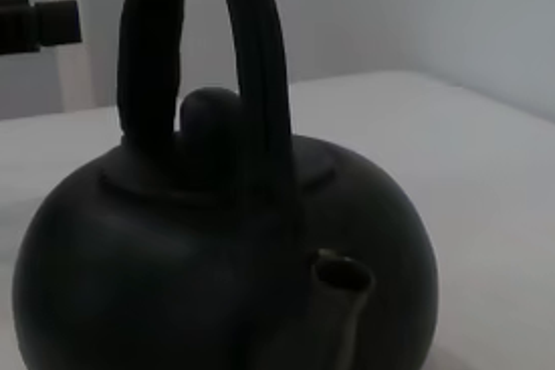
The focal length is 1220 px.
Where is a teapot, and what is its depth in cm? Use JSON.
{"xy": [227, 280], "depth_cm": 33.6}
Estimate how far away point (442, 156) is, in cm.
69.2
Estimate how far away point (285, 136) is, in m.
0.34
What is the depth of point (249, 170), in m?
0.34
